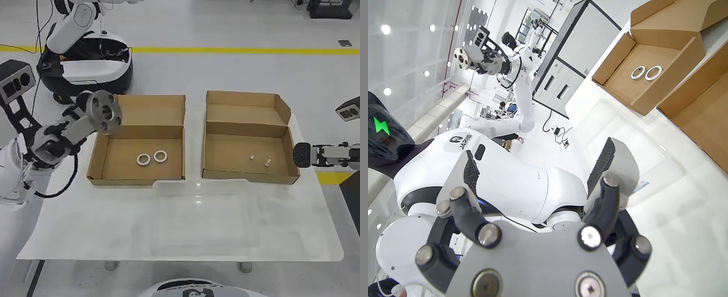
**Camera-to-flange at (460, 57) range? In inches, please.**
14.2 inches

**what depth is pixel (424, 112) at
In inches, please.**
206.7 inches

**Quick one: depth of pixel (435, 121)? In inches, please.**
195.5 inches

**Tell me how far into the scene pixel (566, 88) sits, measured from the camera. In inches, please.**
41.4 inches

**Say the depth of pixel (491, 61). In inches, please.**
16.5 inches

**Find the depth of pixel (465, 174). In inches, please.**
3.7 inches

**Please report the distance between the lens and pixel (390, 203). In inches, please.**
128.7 inches

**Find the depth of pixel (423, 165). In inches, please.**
13.8 inches

